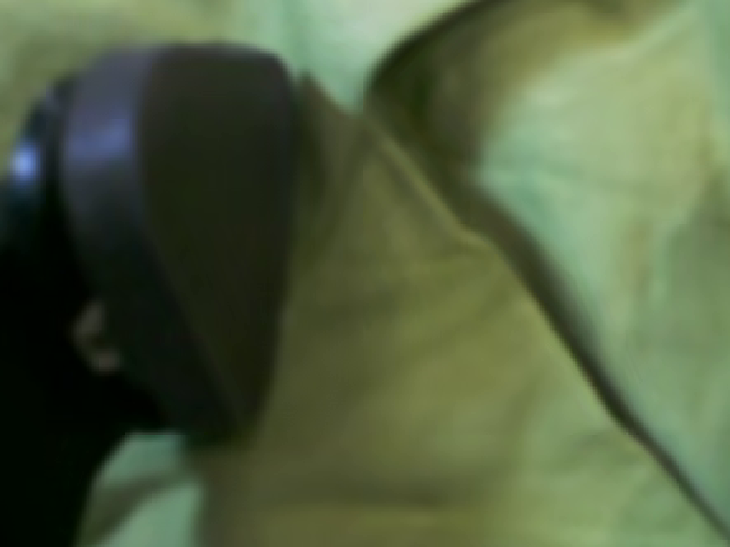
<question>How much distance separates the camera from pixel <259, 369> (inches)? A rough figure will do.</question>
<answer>About 3 inches.</answer>
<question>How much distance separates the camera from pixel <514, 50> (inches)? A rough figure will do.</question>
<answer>About 4 inches.</answer>
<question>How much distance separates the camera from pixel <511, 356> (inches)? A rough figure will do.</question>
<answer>About 4 inches.</answer>
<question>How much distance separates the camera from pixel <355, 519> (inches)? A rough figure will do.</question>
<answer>About 4 inches.</answer>
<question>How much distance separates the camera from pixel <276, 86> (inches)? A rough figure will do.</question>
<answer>About 4 inches.</answer>
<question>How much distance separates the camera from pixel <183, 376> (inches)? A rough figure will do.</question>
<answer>About 3 inches.</answer>
